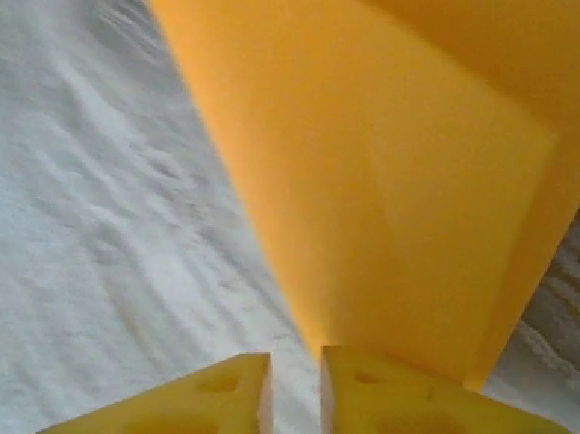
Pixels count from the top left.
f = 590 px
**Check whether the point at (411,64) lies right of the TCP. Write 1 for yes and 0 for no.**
1

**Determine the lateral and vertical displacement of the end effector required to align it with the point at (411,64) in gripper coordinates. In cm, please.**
1.6 cm to the right / 4.7 cm up

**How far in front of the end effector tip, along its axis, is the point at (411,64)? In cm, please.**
~1.4 cm

